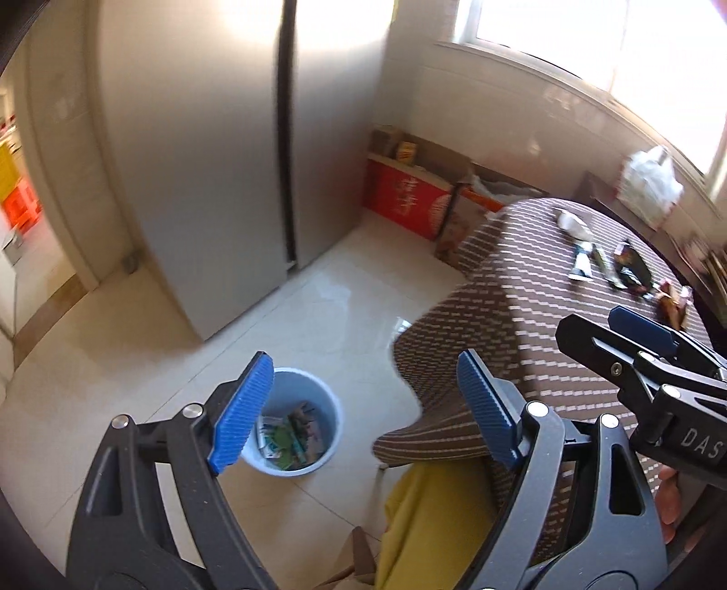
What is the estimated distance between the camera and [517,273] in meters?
0.23

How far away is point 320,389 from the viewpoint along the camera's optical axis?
590mm

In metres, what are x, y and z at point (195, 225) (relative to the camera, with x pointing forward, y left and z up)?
(0.598, 0.426, 0.138)

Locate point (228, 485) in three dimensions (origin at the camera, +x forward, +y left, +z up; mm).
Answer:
(563, 388, -577)

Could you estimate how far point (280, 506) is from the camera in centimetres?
55.4

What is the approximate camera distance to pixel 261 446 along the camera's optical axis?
580 mm

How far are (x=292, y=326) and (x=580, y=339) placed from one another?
3.101ft

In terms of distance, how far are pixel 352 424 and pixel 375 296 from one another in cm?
51.1

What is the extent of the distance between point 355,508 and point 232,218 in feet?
2.85

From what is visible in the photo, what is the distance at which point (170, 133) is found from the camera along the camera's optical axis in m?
0.41

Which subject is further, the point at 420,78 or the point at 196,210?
the point at 420,78

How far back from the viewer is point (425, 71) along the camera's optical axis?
1037 millimetres

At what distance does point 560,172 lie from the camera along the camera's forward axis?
0.96 meters

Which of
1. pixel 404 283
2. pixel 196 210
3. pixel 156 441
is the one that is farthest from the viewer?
pixel 404 283

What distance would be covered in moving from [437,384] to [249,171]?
2.160 feet

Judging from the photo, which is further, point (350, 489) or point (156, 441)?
point (350, 489)

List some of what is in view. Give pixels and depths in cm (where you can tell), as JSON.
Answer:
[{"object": "round table", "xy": [522, 282], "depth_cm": 22.0}, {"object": "white plastic bag", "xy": [649, 181]}, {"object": "doorway", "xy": [22, 226]}, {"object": "pale blue trash bin", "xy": [314, 410], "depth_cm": 67.5}, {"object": "yellow seat", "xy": [427, 521]}]

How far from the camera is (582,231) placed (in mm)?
285
